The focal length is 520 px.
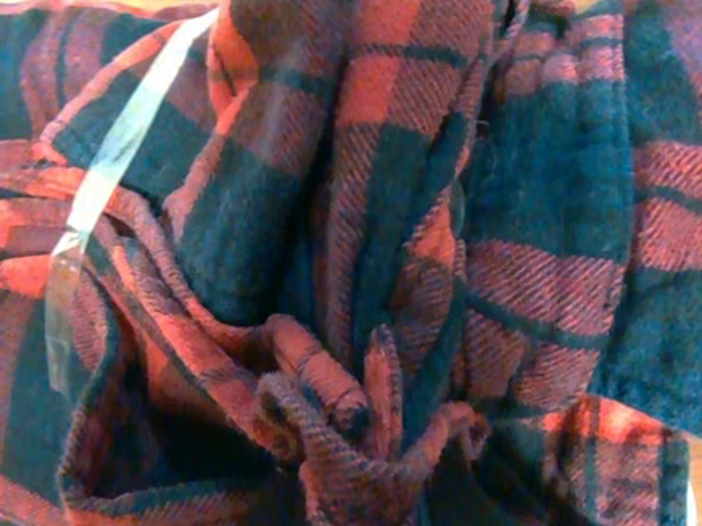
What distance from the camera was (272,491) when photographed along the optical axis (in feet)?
0.222

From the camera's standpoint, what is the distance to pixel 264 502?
6.5 centimetres

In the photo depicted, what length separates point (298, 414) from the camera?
7.7cm

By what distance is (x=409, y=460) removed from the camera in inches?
2.93

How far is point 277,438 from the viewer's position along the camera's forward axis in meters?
0.084

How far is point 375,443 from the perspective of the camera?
8.0cm
